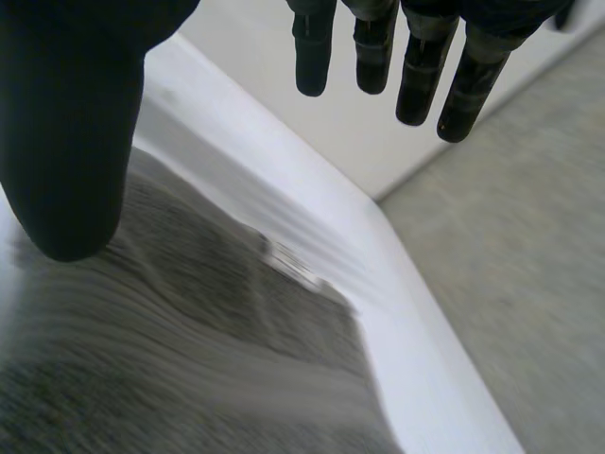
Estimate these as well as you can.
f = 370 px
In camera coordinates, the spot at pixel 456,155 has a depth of 80.4 cm.
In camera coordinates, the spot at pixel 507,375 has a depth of 56.7 cm.
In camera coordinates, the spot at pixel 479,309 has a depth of 63.5 cm.
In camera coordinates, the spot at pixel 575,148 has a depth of 64.2 cm.
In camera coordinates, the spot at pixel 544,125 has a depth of 69.7 cm.
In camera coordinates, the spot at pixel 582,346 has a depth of 52.1 cm.
